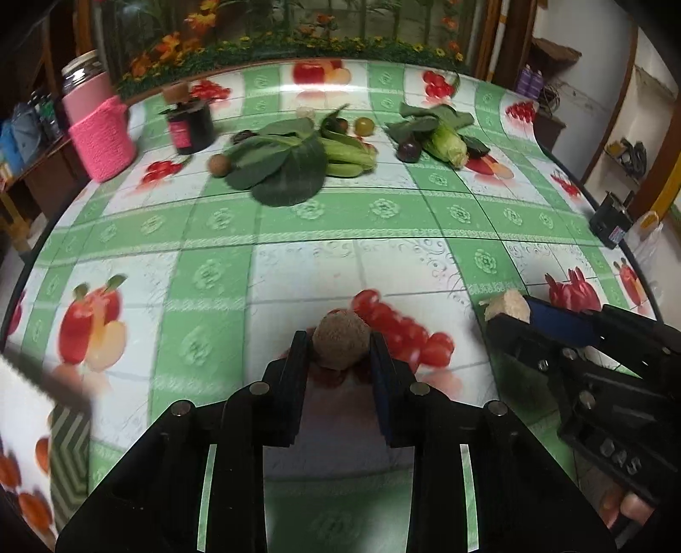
Query: depth of point column 371, row 407
Result: 116mm.
Query: What depth does the camera see point column 530, row 383 at?
Result: 121mm.
Query: Check whether point column 402, row 231 lies at a greater depth than point column 453, row 116.
Result: No.
